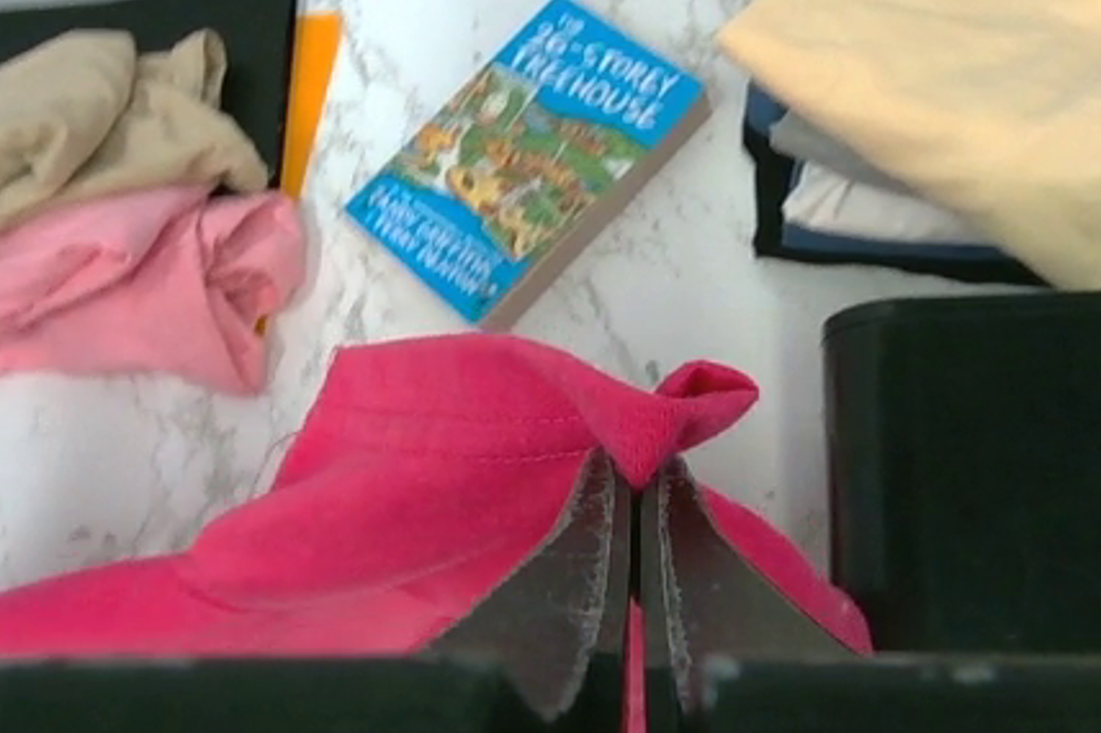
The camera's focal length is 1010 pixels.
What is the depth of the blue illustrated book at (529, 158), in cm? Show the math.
Real span ≈ 19.4 cm
Edges: (418, 275), (639, 45)
Apparent span = √((639 − 418)² + (275 − 45)²) = 319 px
Depth = focal length × real span / apparent span = 1010 × 19.4 / 319 = 61.4 cm
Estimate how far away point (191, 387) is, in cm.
62.0
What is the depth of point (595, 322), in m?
0.590
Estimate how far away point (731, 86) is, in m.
0.627
